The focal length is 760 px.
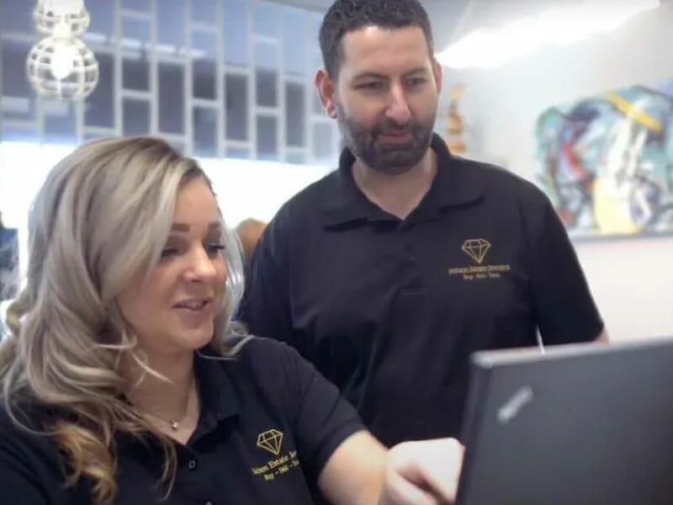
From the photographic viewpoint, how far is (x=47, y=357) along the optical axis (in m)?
1.07

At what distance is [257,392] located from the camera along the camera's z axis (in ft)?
4.11

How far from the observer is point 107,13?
367 centimetres

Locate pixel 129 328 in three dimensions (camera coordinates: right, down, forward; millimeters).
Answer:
(-305, 112, 1112)

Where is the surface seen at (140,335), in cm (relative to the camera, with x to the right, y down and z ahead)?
(-29, 12, 112)

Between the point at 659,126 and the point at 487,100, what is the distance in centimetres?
114

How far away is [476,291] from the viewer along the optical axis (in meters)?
1.43

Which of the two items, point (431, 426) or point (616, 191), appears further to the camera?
point (616, 191)

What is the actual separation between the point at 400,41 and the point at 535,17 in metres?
1.61

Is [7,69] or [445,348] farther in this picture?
[7,69]

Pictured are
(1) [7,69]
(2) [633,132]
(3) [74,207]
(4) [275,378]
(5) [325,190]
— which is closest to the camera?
(3) [74,207]

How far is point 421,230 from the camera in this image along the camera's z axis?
1.49 m

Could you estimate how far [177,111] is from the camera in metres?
3.86

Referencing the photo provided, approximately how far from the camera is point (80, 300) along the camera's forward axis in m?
1.08

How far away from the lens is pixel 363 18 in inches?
57.1

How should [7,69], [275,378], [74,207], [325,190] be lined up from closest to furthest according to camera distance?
[74,207]
[275,378]
[325,190]
[7,69]

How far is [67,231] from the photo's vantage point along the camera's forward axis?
107 centimetres

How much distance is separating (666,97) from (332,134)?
77.2 inches

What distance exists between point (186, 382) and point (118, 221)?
0.98 ft

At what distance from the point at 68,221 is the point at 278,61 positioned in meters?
3.23

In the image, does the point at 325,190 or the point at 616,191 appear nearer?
the point at 325,190

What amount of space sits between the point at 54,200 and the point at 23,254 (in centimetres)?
20

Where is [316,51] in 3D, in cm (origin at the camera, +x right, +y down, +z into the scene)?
(-11, -113, 425)
